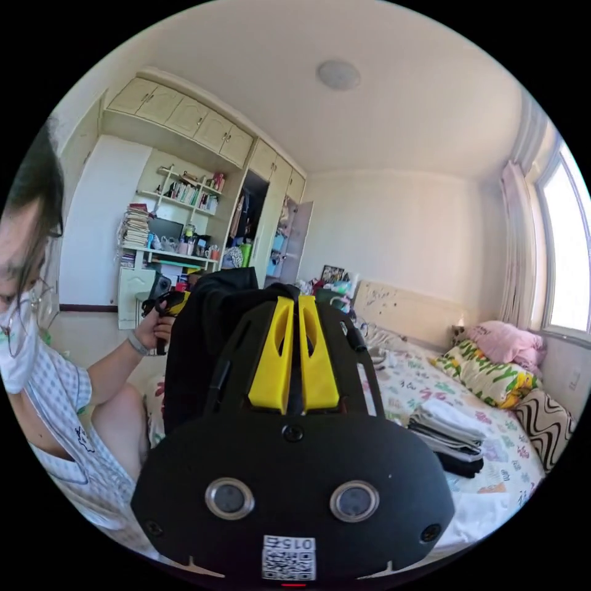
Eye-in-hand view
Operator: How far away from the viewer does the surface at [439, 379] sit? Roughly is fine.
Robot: approximately 0.9 meters
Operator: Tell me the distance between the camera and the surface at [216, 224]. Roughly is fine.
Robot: approximately 2.1 meters
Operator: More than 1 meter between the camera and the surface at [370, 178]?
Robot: yes
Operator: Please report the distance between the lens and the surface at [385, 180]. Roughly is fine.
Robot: approximately 2.1 meters
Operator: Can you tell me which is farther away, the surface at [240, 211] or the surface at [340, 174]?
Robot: the surface at [340, 174]
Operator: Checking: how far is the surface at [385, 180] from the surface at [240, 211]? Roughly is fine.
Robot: approximately 2.2 meters
